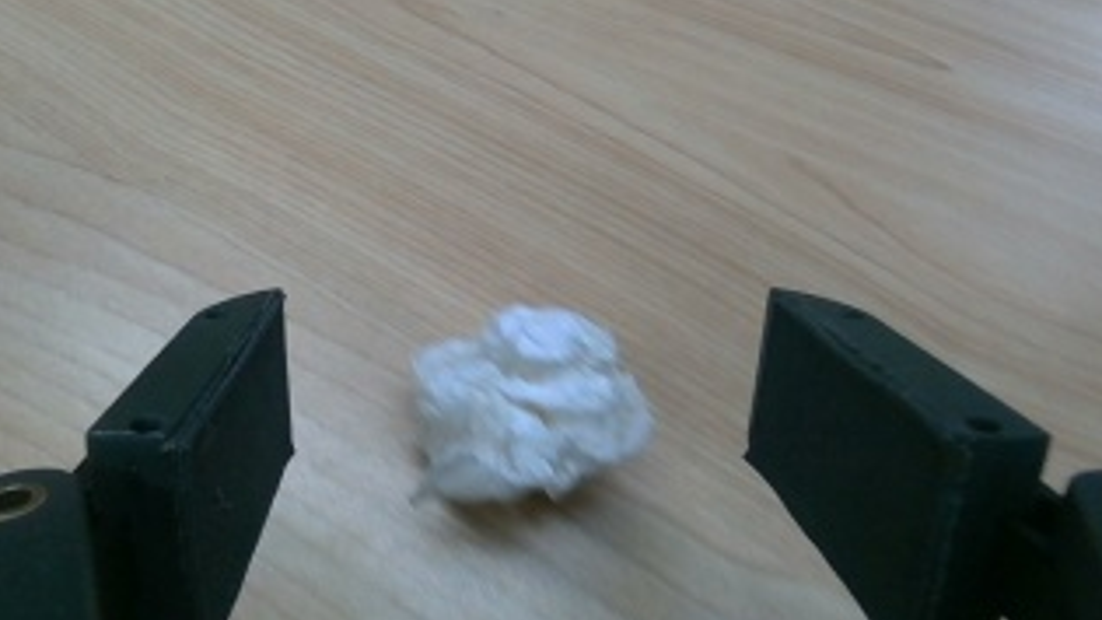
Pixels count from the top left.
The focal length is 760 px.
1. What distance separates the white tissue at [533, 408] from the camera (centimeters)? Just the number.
12.3
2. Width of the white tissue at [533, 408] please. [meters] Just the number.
0.037
